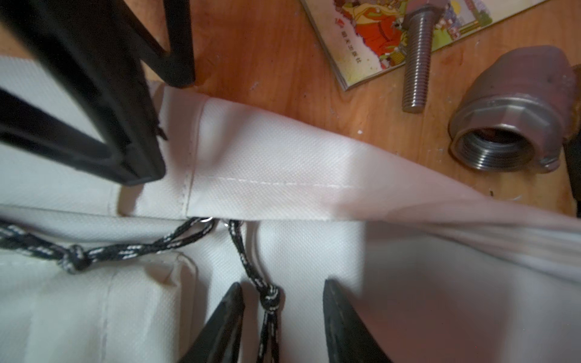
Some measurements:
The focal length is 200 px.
### Taking the steel bolt seen at 424,11 as zero, is the gripper's sideways error toward the camera's left or right?
Left

### If this photo were mirrored horizontally, on which side of the metal cylinder seen at 511,117 would the gripper appear, left or right?
Right

### Scanning the photo bottom row first and moving up, which gets encountered later, the metal cylinder seen at 511,117 or the steel bolt seen at 424,11?
The steel bolt

### Would you agree or disagree that, from the camera's view, the metal cylinder seen at 511,117 is not on the gripper's left?
Agree

### If the camera pans right, does the steel bolt seen at 424,11 leave the frame earlier or later than whatever is at the centre right now?
Later

